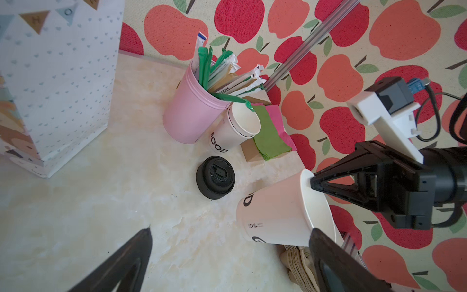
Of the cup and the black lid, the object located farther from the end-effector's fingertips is the black lid.
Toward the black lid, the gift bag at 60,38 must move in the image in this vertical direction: down.
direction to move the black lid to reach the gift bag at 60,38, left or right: left
